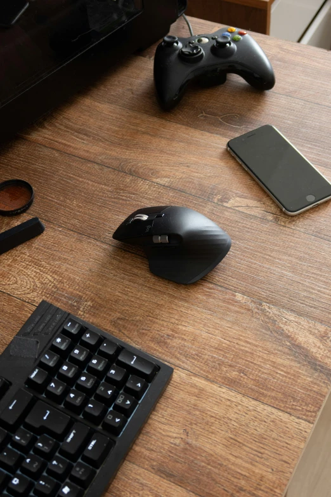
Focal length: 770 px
between the black game controller and the black computer mouse which is further from camera Answer: black game controller
Estimate the real-world distance between the black game controller at [208, 63] and the spot at pixel [301, 315]. (in mm) Answer: 351
Which lies at the greater depth: the spot at pixel [175, 190] or the keyboard key at [47, 420]? Answer: spot at pixel [175, 190]
What is the direct line distance between the spot at pixel [9, 157] and the black computer mouse at [176, 241]? (in mm) Answer: 252
Tell me the distance from the viewpoint to the spot at pixel [301, 315]. (in mm) Answer: 763
What distance is there between the spot at pixel [175, 190] and the keyboard key at [47, 420]? (in mm) Answer: 308
